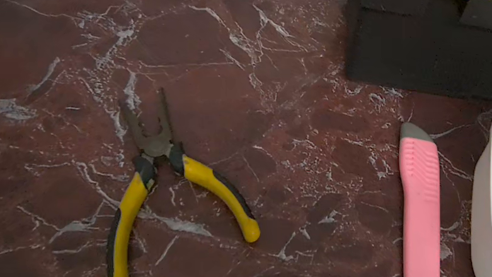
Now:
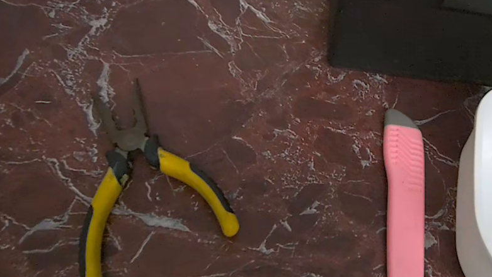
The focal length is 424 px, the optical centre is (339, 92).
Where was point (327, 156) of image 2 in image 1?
[344, 166]
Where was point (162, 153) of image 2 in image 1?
[187, 160]
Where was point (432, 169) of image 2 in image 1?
[447, 182]
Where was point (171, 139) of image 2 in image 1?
[194, 147]
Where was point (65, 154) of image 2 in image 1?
[93, 158]
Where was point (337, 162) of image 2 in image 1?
[354, 173]
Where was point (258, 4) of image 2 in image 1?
[277, 18]
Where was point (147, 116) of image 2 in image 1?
[172, 124]
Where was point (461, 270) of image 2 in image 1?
out of view
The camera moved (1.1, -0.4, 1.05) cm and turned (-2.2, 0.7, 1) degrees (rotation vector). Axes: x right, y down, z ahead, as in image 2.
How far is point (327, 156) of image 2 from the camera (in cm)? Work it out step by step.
In image 1: (344, 166)
Lens distortion: small
Corrected for the turn = (344, 166) rotated by (2.2, -0.7, -1) degrees = (340, 149)
Shift in x = 340 - 327 = 13 px
Pixels from centre = 340 - 339 = 1 px
Depth = (focal length * move right - pixels from centre * move ahead) / shift = (424 * 1.1 - 1 * 1.05) / 13 = (466.4 - 1.05) / 13 = 465.35 / 13 = 35.8 cm
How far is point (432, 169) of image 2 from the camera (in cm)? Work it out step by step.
In image 1: (447, 182)
Lens distortion: small, but non-square pixels can throw off triangulation
Depth by eye ~ 36.4 cm
